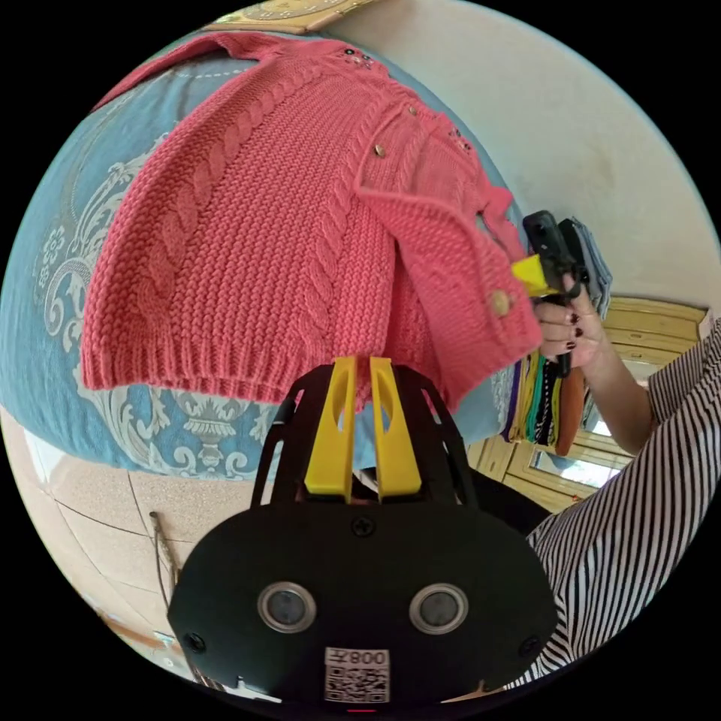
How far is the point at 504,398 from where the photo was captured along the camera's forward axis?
50.3cm

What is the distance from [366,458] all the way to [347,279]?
0.192m

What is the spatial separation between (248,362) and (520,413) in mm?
685

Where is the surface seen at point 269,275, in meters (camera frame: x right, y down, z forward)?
(-0.073, -0.072, 0.146)

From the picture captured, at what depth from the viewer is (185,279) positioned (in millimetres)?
107

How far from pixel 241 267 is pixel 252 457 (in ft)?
0.508

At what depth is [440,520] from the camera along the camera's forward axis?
0.153 ft

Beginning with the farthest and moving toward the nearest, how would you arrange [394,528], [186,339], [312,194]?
[312,194] → [186,339] → [394,528]

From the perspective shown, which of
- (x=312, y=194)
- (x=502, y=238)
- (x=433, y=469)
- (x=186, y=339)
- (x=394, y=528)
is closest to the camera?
(x=394, y=528)

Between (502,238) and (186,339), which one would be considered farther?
(502,238)

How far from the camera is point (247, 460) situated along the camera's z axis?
157 mm

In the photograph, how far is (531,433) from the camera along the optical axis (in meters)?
0.495

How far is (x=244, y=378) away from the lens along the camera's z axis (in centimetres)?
14.1

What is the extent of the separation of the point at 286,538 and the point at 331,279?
0.180 m

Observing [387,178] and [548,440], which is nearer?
[387,178]

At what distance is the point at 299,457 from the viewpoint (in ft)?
0.230

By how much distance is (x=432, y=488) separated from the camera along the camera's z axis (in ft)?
0.199

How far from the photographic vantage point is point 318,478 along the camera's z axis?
0.064m

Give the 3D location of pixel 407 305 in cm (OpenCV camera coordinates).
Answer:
(4.7, -6.7, 22.0)

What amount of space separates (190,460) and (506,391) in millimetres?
660

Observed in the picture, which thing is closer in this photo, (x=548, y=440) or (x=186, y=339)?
(x=186, y=339)

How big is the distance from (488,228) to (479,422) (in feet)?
1.470

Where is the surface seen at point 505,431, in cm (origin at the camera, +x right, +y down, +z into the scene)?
(42.2, 19.1, 53.3)
